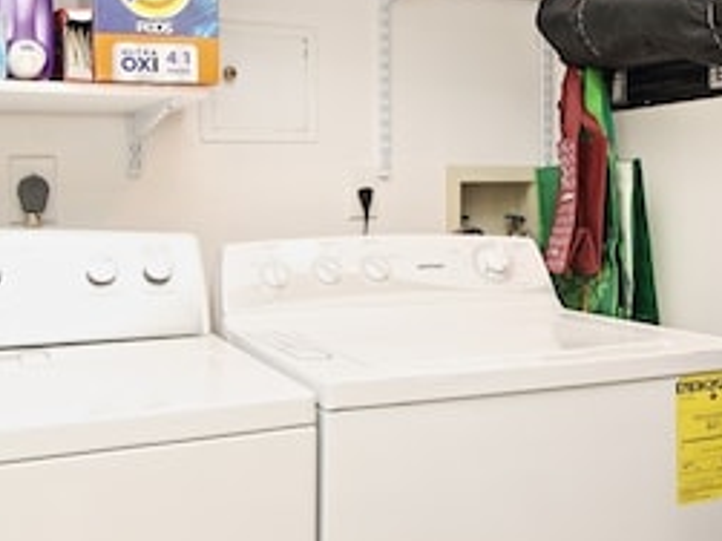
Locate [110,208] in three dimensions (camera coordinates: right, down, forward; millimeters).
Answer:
(-488, -123, 1803)

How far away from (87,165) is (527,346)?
95 centimetres

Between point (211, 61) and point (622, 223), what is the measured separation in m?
0.98

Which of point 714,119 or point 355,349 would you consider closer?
point 355,349

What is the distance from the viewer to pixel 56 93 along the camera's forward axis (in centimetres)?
148

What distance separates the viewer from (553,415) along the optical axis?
125cm

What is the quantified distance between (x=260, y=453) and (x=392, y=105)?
1136 mm

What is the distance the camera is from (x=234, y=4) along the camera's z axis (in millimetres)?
1877

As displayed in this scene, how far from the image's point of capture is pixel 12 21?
149 cm

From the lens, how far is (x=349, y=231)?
78.9 inches

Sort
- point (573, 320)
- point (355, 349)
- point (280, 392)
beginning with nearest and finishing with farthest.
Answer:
point (280, 392) → point (355, 349) → point (573, 320)

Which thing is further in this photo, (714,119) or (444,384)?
(714,119)

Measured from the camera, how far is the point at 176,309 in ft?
5.11

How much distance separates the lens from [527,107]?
219 cm

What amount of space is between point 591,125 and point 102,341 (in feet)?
3.65

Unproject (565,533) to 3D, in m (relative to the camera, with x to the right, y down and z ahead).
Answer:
(0.29, 0.37, 1.25)

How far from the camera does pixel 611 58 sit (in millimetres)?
1790

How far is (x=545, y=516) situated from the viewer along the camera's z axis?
1239 millimetres

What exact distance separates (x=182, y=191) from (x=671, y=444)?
1067 millimetres

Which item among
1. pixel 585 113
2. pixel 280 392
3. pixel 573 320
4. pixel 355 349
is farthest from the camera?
pixel 585 113

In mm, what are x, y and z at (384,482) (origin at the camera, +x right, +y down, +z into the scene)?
(32, 268, 1148)

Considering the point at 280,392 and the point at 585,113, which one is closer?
the point at 280,392

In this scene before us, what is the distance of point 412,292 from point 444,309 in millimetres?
74
